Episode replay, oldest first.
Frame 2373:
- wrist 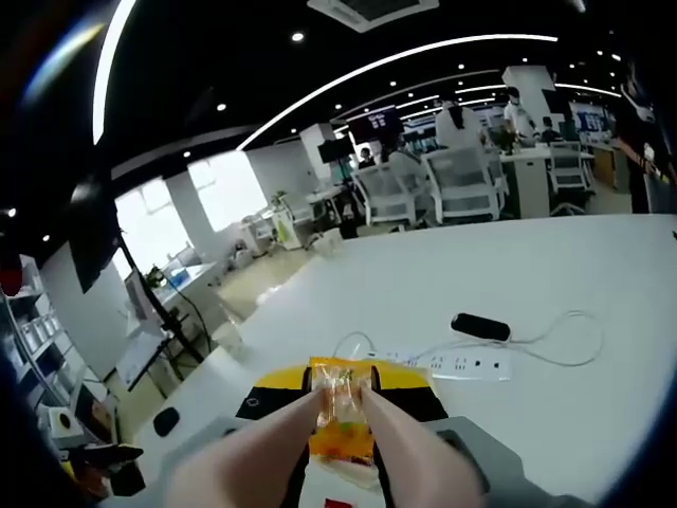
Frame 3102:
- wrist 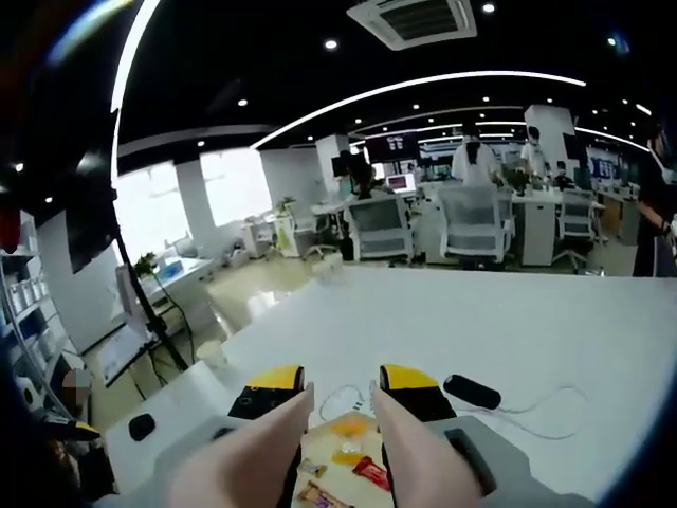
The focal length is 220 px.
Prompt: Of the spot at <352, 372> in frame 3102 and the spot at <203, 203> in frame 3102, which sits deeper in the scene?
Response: spot at <203, 203> in frame 3102

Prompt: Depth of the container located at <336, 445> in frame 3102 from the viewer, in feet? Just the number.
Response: 0.9

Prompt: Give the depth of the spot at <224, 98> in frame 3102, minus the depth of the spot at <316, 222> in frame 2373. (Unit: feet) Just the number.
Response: -4.8

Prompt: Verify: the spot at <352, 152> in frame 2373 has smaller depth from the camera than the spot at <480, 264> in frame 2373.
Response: No

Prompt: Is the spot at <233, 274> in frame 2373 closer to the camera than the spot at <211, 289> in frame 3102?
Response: No

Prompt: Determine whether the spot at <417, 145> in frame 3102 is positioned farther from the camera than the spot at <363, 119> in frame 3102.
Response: No

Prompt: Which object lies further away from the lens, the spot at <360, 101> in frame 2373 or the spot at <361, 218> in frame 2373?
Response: spot at <360, 101> in frame 2373

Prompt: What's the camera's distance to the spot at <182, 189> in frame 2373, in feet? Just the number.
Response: 12.0

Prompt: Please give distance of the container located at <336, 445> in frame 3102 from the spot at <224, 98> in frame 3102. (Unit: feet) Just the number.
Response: 12.9

